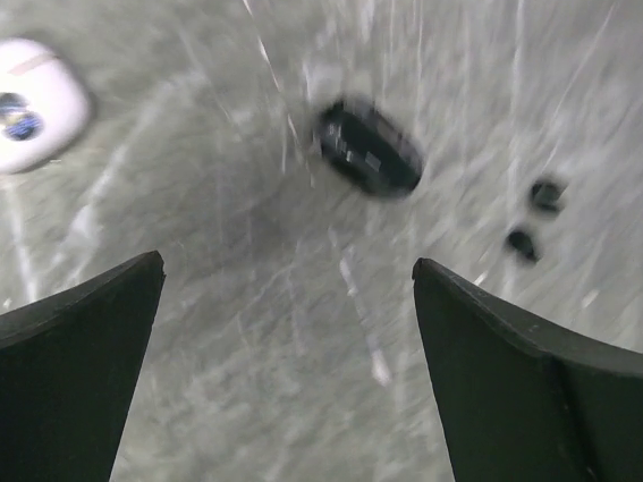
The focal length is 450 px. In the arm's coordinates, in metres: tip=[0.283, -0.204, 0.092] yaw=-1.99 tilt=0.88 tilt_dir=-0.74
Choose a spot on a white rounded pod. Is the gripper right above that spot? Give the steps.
White rounded pod: pixel (11, 104)
Where the gripper would land: (235, 236)
Gap right in the picture ≈ -0.093 m
Gap up in the picture ≈ 0.057 m
Picture right, in the arm's axes = (cos(yaw), sin(yaw)) = (cos(-1.99), sin(-1.99)) = (-0.407, -0.913)
Picture up, in the arm's axes = (-sin(yaw), cos(yaw)) = (0.913, -0.407)
Move = gap right × picture right + gap up × picture up = -0.093 × (-0.407, -0.913) + 0.057 × (0.913, -0.407) = (0.090, 0.062) m
Target = tip + move = (0.283, -0.204) + (0.090, 0.062) = (0.373, -0.142) m
Length of the move = √(0.090² + 0.062²) = 0.109 m
Lined up (within 0.02 m)? 0.109 ≥ 0.02, so no
